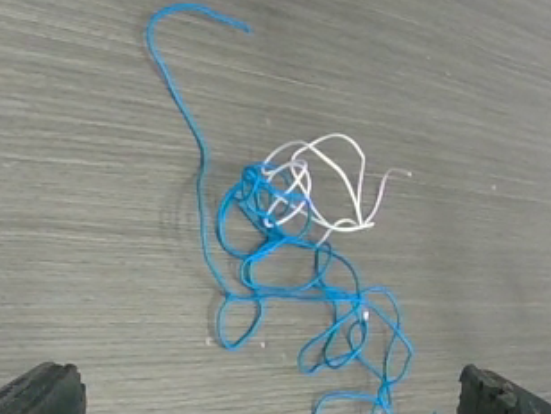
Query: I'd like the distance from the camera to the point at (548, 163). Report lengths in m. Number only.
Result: 0.586
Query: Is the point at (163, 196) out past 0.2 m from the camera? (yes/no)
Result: yes
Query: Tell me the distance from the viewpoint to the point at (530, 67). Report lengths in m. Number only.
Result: 0.600
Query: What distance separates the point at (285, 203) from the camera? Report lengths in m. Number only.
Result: 0.409
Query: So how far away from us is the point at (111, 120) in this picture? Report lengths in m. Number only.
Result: 0.359
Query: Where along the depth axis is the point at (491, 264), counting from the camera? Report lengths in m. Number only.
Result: 0.513
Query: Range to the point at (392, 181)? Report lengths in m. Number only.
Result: 0.470
